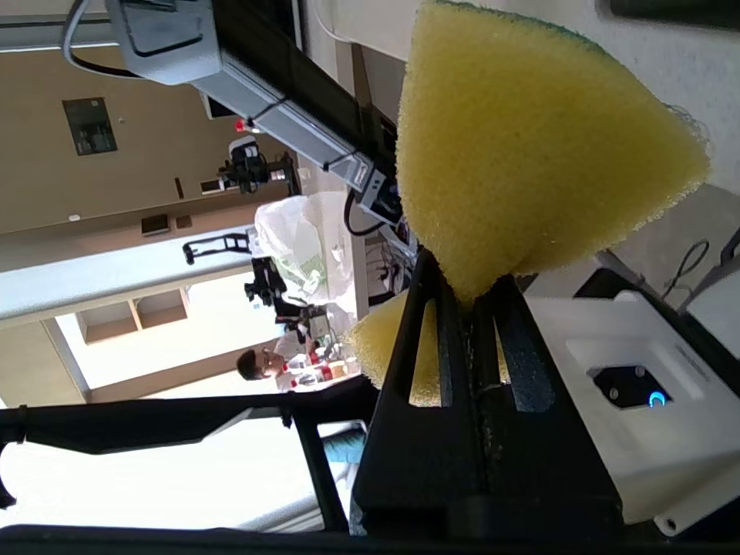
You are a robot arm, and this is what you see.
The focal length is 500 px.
Point (195, 174) has a depth from the camera of 3.26 m.
The range from the camera to point (728, 316) is 1.00 m.
For point (82, 203) versus point (684, 482), closer to the camera is point (684, 482).
Point (65, 308) appears at a camera distance of 3.29 m.
The scene depth at point (95, 291) is 3.31 m.
